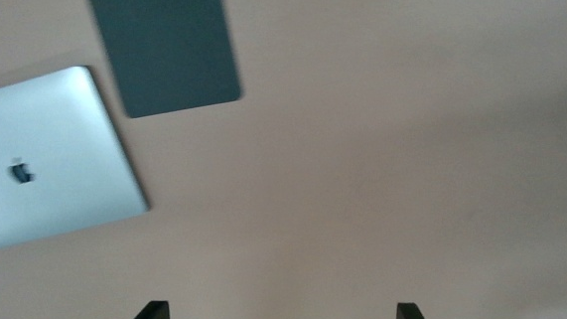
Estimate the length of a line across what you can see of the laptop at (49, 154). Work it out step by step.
Physical size ≈ 22.0 cm
Edge pixels: (31, 79), (68, 232)
Size in pixels = √((68 − 31)² + (232 − 79)²) = 157 px
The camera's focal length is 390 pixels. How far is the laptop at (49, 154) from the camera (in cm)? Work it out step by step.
Distance = focal length × physical size ÷ size in pixels = 390 × 22.0 ÷ 157 = 54.6 cm
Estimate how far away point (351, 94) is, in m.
0.49
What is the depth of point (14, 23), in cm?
47.4
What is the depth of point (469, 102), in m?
0.49
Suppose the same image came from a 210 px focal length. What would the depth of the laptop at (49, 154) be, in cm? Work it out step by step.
Distance = focal length × physical size ÷ size in pixels = 210 × 22.0 ÷ 157 = 29.4 cm
